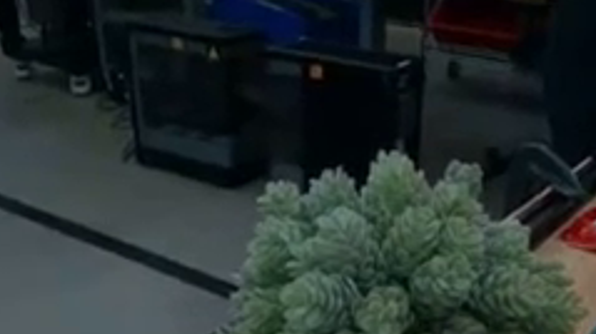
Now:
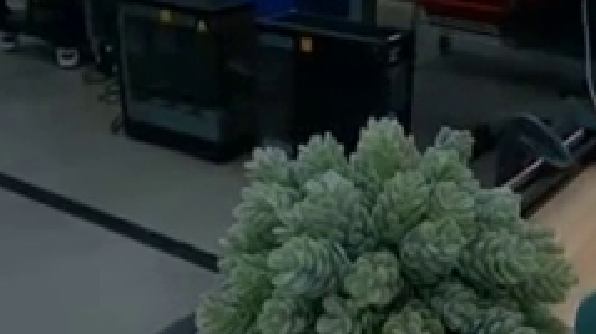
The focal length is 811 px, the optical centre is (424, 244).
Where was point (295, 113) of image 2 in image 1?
[305, 139]
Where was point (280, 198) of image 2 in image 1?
[292, 232]
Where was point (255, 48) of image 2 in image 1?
[266, 75]
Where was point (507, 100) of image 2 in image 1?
[516, 127]
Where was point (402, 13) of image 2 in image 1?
[411, 40]
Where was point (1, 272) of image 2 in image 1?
[13, 299]
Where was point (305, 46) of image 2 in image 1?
[314, 72]
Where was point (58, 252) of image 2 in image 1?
[70, 279]
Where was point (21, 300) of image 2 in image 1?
[32, 326]
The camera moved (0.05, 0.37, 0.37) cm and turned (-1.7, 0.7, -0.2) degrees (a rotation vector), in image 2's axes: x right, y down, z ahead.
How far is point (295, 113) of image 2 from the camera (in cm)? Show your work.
Same point in image 1: (305, 139)
Lens distortion: small
Corrected for the turn = (305, 139) rotated by (1.7, -0.7, 0.2) degrees = (295, 114)
Shift in y = 114 - 113 = 1 px, too small to triangulate
Depth by eye ≈ 261.5 cm
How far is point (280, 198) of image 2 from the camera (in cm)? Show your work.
Same point in image 1: (292, 232)
Lens distortion: small
Corrected for the turn = (292, 232) rotated by (1.7, -0.7, 0.2) degrees = (282, 207)
Shift in y = 207 - 198 = 9 px, too small to triangulate
Depth by eye ≈ 29.8 cm
